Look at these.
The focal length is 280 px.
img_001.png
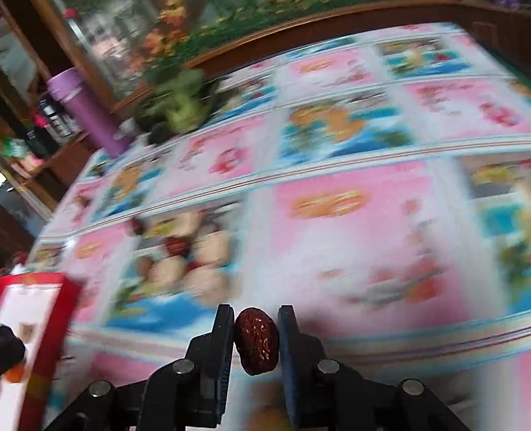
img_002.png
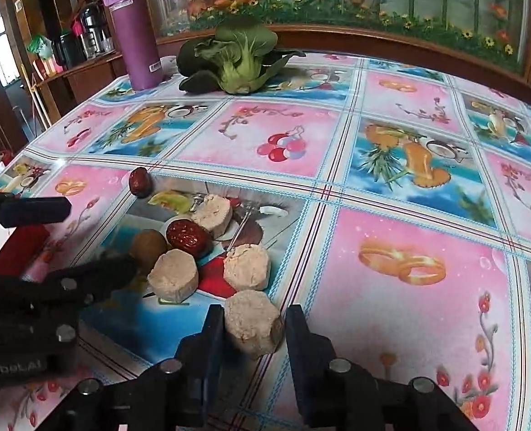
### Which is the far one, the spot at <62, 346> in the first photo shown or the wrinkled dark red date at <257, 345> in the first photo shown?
The spot at <62, 346> in the first photo shown.

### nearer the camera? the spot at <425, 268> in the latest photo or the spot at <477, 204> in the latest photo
The spot at <425, 268> in the latest photo.

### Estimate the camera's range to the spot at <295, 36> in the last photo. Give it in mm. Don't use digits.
Nine hundred sixty-seven millimetres.

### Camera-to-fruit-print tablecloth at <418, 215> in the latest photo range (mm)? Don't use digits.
One hundred sixty-five millimetres.

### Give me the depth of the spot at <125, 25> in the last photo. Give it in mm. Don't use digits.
Three hundred thirty-four millimetres.

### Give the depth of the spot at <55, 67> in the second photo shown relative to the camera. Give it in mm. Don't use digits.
One thousand two hundred one millimetres.

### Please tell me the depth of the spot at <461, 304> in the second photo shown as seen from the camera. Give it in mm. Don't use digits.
One hundred nineteen millimetres.

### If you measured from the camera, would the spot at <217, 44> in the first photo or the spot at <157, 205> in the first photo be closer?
The spot at <157, 205> in the first photo.

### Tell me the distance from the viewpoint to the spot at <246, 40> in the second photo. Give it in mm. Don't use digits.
Two hundred eighty-nine millimetres.

